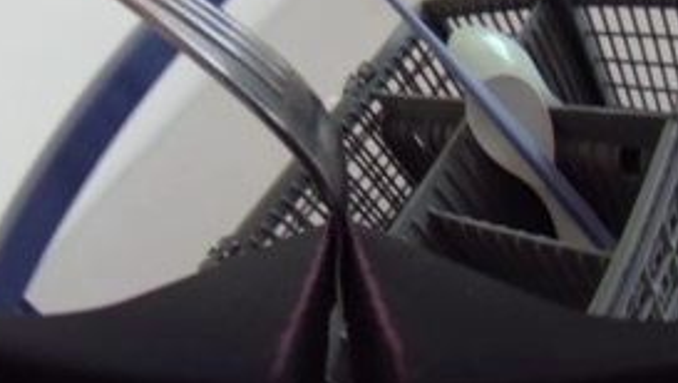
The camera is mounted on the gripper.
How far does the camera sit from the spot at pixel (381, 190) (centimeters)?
Close to 26.3cm.
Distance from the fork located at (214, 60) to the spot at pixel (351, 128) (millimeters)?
roughly 170mm
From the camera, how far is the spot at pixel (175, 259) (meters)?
That's 0.475m.
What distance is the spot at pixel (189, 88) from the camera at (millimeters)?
Roughly 703mm.
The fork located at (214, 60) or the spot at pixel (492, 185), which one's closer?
The fork located at (214, 60) sits closer.
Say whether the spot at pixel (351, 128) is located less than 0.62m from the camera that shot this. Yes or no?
yes
